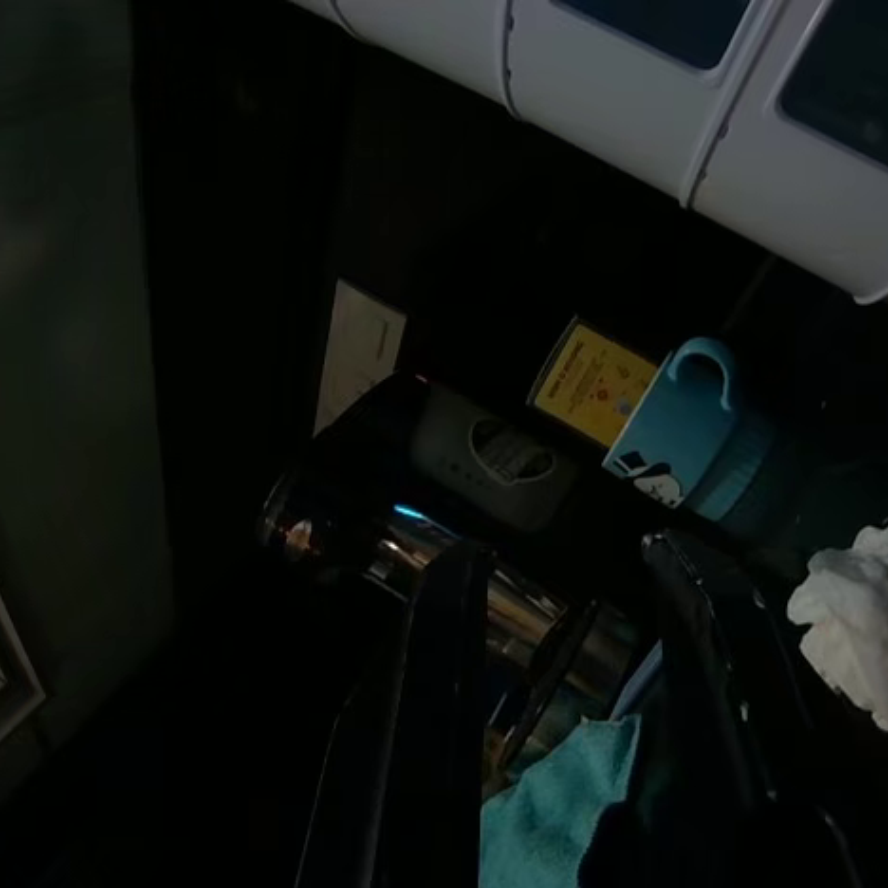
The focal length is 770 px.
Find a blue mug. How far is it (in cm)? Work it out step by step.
Location: (691, 446)
Endpoints: (645, 394), (760, 466)
Span in pixels = √((760 - 645)² + (466 - 394)²) = 136 px
Physical span ≈ 8.3 cm
Distance = focal length × physical span / span in pixels = 770 × 8.3 / 136 = 47.0 cm
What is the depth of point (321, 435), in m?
0.593
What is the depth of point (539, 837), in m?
0.348
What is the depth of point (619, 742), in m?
0.362
